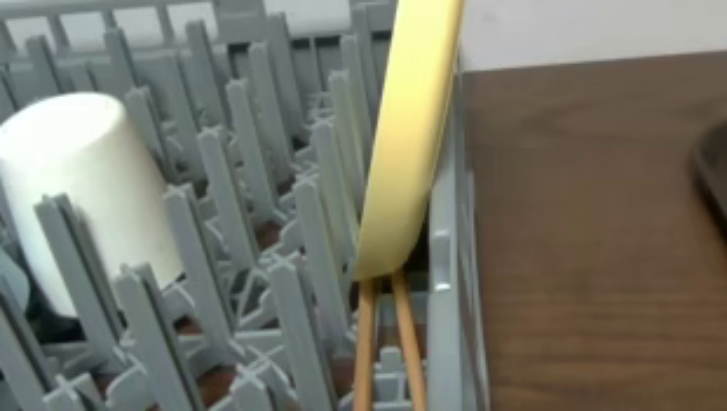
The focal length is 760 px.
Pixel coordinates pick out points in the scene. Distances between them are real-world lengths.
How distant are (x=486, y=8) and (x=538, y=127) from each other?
12.4cm

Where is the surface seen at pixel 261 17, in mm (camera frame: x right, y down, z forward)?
(-70, -132, 544)

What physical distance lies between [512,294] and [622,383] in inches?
3.00

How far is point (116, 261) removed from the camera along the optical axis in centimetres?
35.5

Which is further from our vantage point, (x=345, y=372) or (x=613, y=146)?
(x=613, y=146)

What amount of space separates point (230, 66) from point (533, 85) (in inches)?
8.82

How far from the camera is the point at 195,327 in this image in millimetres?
371

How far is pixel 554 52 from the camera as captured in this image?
0.594 metres

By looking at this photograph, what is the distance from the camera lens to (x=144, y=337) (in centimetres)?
27.9

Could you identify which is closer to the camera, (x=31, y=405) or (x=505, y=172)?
(x=31, y=405)

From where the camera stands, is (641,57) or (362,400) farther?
(641,57)

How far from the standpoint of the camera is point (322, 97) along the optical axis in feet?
1.810

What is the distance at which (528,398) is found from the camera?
31.2 cm

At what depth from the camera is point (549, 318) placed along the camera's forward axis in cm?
35.2

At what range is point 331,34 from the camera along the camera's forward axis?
538mm

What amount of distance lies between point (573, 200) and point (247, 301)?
0.631 feet

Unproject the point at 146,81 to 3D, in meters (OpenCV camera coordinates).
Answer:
(-0.146, -0.085, 0.540)

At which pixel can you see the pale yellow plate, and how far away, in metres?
(411, 81), 0.251 metres
